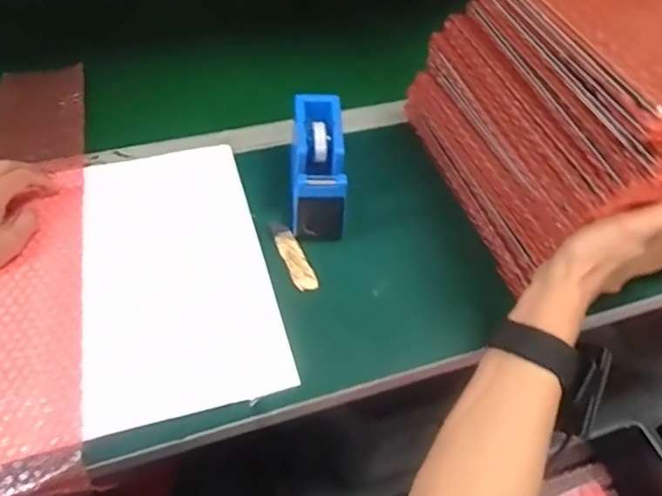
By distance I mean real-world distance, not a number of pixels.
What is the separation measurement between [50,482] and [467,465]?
11.23 inches

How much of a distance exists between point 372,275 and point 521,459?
0.217 m

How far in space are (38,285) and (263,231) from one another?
0.205m

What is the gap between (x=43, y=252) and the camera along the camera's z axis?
0.534m

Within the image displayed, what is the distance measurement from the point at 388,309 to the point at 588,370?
0.170 m

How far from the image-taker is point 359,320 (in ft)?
1.650

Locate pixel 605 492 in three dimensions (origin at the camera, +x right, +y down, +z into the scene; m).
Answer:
(0.347, 0.310, 0.732)

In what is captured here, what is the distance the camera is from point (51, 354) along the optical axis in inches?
18.13

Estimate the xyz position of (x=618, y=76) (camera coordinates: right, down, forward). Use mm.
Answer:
(184, -111, 372)

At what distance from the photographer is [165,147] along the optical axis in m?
0.634

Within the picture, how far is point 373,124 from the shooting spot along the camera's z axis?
2.249 ft

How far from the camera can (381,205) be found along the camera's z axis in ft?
1.942

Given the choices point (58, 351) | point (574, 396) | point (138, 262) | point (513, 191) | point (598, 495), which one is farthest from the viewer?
point (598, 495)

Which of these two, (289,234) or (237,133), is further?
(237,133)

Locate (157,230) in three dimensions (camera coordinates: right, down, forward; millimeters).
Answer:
(-193, -20, 645)

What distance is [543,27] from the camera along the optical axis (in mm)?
455

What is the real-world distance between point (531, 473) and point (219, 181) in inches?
17.10

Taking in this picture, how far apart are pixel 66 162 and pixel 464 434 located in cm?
48.3

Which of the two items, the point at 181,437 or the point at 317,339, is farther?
the point at 317,339

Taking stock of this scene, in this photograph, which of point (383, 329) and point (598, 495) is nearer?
point (383, 329)

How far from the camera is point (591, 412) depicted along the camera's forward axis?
41.2 cm

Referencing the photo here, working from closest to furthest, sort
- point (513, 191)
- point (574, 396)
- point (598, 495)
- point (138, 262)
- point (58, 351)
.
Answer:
point (574, 396), point (58, 351), point (513, 191), point (138, 262), point (598, 495)

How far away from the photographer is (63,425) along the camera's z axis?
1.386 ft
